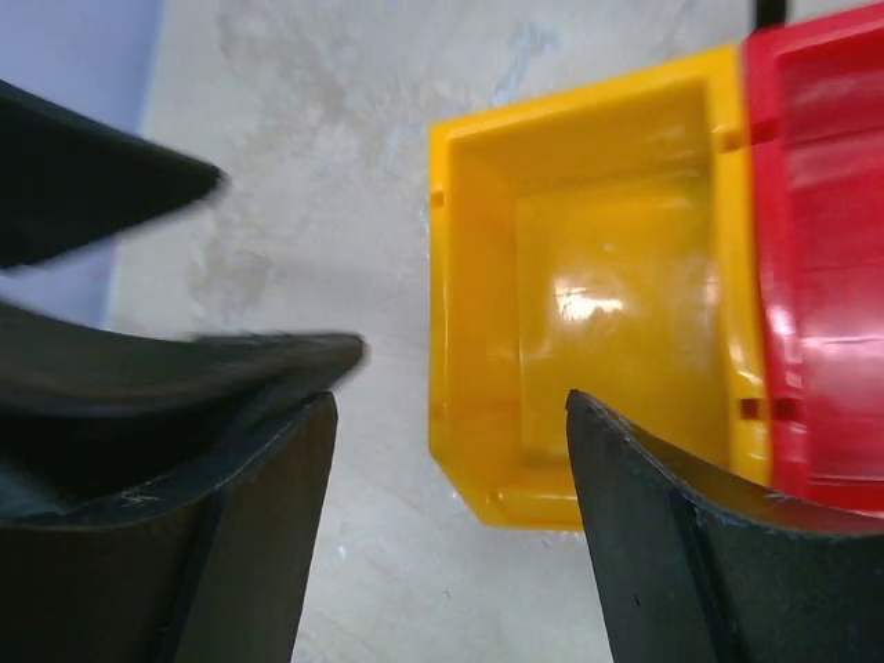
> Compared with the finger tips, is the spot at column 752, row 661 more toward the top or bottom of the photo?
Bottom.
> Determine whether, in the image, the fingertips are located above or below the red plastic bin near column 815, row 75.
Below.
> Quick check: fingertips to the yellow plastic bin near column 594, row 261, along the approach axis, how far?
Around 0.123 meters.
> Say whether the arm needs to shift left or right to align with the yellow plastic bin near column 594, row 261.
Right.
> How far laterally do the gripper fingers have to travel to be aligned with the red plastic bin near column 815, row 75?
Right: 0.123 meters.
